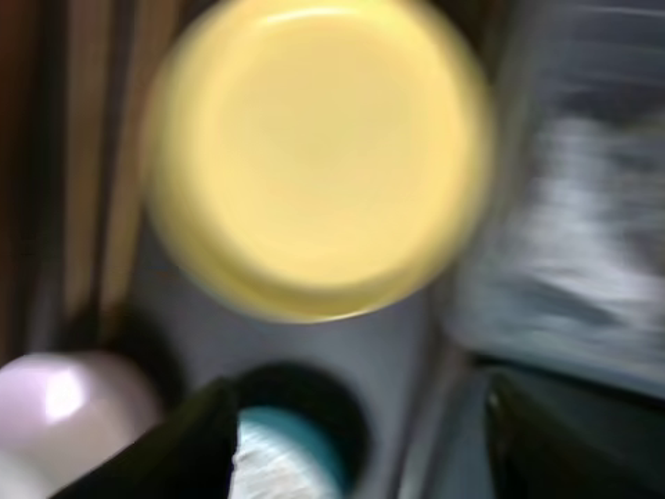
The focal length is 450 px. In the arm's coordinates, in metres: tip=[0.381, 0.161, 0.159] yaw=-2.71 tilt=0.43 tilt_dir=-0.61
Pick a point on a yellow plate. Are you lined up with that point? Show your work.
Yellow plate: pixel (317, 140)
Spot straight below the gripper: (419, 291)
Gap right in the picture ≈ -0.059 m
Gap up in the picture ≈ 0.085 m
Picture right, in the arm's axes = (cos(yaw), sin(yaw)) = (cos(-2.71), sin(-2.71)) = (-0.908, -0.418)
Picture up, in the arm's axes = (-sin(yaw), cos(yaw)) = (0.418, -0.908)
Move = gap right * picture right + gap up * picture up = -0.059 * (-0.908, -0.418) + 0.085 * (0.418, -0.908) = (0.089, -0.053) m
Target = tip + move = (0.381, 0.161) + (0.089, -0.053) = (0.470, 0.108) m
Distance to move = sqrt(0.089^2 + (-0.053)^2) = 0.104 m
Lined up (within 0.02 m)? 0.104 >= 0.02, so no
